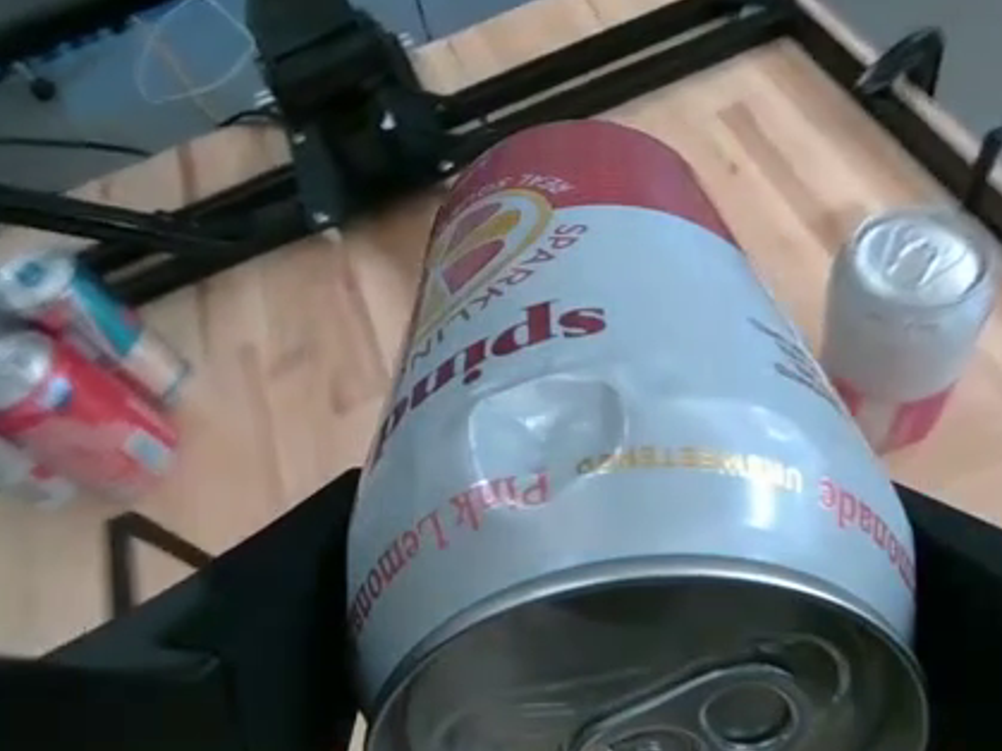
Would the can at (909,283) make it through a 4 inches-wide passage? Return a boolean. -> True
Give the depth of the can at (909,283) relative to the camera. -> 30.9 centimetres
